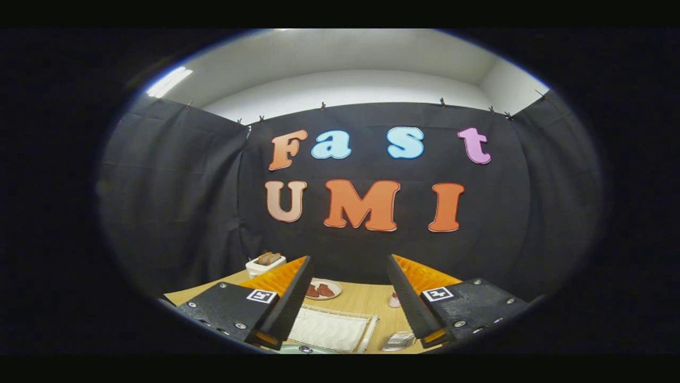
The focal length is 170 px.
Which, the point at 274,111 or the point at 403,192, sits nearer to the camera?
the point at 403,192

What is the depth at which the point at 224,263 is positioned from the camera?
84.5cm

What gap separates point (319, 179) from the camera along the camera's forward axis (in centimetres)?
81.8

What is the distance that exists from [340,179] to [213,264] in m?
1.006

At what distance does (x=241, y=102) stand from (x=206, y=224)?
1253 mm

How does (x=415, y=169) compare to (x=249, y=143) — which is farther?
(x=249, y=143)

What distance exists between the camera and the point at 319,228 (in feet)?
2.649

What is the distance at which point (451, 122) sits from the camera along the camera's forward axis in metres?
0.656

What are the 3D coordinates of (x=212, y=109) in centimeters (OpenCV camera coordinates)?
(-140.2, -107.7, 119.5)

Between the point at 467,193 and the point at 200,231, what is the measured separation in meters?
1.437

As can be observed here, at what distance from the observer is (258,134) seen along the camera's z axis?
0.966 m

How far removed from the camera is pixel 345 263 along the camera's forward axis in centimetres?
76.2

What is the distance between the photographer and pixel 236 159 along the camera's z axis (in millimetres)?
962

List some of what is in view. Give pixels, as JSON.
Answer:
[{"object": "white dish rack", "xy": [332, 328]}]

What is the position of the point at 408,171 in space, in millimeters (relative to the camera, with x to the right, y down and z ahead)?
(275, -136, 708)

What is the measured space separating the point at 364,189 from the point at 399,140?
0.299 m

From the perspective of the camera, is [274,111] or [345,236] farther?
[274,111]

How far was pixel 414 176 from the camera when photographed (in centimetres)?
70.1
